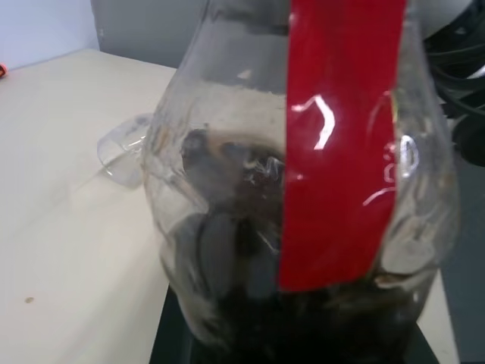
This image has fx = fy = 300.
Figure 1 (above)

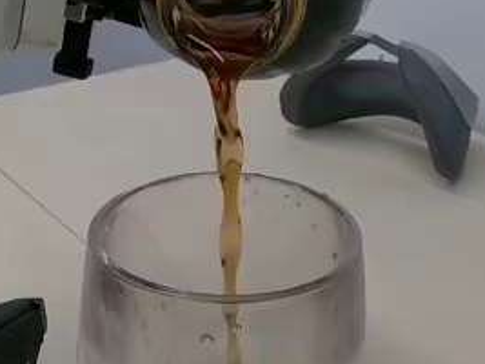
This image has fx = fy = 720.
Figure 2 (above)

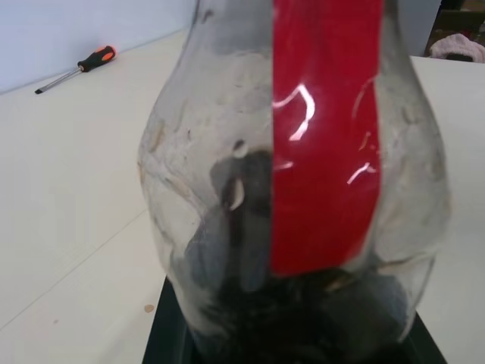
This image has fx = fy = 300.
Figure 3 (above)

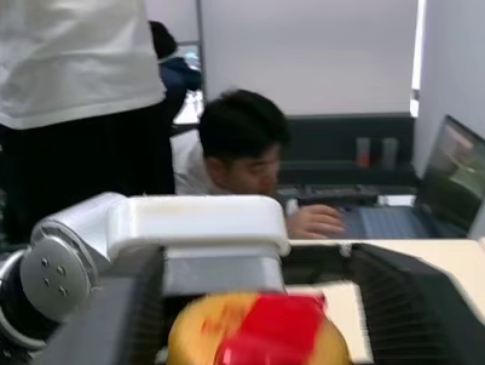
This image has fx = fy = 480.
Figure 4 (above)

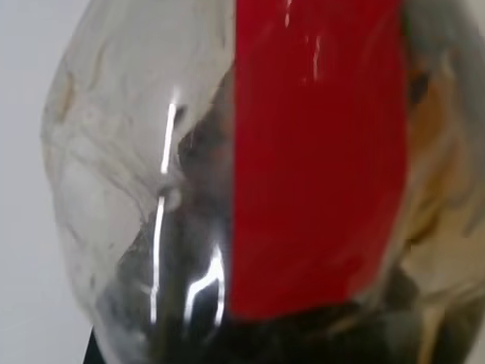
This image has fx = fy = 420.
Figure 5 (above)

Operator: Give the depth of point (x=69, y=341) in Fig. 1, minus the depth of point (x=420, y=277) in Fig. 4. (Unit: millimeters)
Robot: 126 millimetres.
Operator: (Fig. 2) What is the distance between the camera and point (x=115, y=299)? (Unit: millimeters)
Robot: 140 millimetres.
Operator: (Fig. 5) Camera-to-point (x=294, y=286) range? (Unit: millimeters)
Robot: 81 millimetres.
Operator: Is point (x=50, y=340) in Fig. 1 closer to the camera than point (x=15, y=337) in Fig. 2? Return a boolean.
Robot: False
